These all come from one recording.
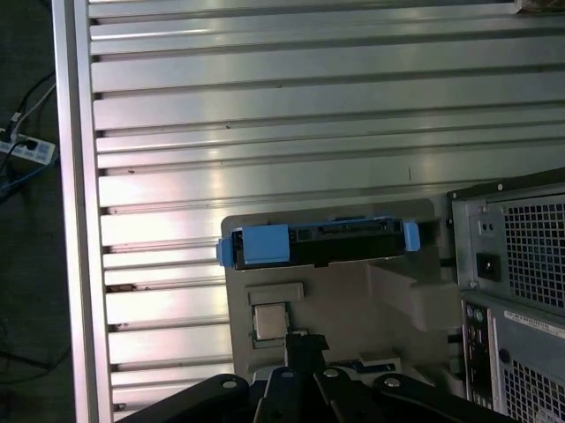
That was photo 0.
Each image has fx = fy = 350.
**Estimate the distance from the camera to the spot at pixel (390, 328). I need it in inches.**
13.8

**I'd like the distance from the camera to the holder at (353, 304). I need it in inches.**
13.8

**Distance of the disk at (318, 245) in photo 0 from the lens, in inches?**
8.0

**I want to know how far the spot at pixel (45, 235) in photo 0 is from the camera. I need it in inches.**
46.2

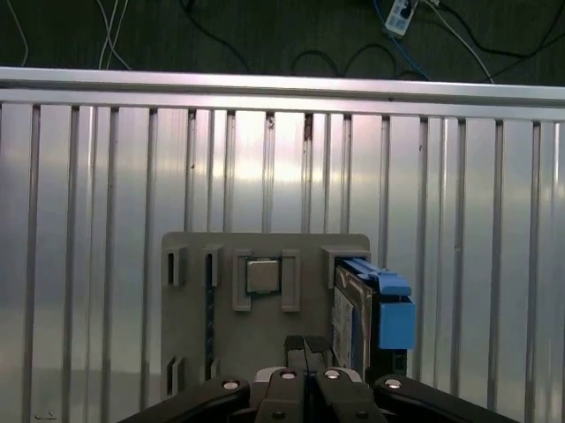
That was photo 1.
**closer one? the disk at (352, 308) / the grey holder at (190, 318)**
disk

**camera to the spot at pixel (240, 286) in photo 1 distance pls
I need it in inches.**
13.4

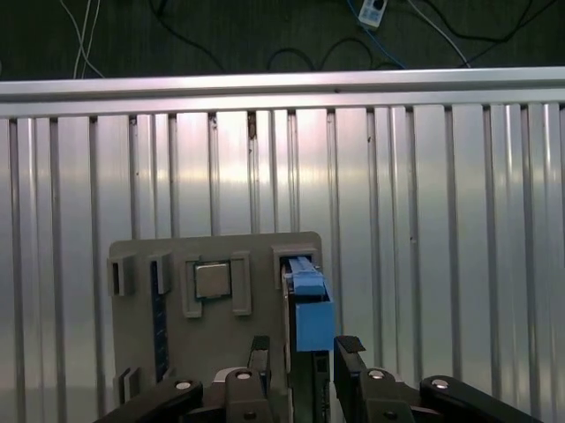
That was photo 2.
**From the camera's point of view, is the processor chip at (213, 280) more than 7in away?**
yes

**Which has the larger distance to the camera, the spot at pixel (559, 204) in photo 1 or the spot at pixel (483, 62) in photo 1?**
spot at pixel (483, 62) in photo 1

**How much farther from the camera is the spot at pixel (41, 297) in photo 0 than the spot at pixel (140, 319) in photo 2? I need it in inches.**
32.6

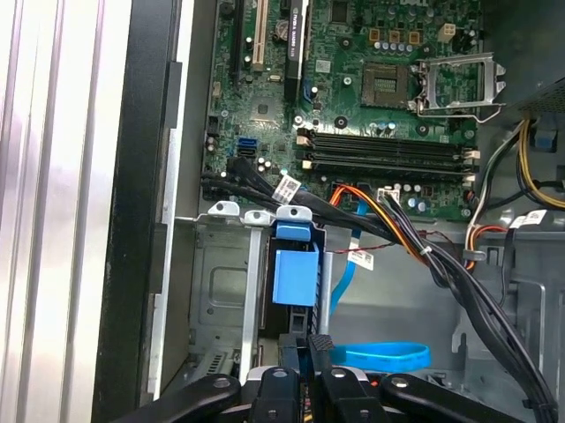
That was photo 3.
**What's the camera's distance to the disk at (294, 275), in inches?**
6.7

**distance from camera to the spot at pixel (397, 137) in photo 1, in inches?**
14.3

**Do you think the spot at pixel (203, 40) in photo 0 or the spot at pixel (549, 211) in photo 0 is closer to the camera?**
spot at pixel (549, 211) in photo 0

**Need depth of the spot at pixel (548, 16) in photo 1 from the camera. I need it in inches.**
48.1

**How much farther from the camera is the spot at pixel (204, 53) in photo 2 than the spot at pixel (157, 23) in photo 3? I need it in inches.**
40.8

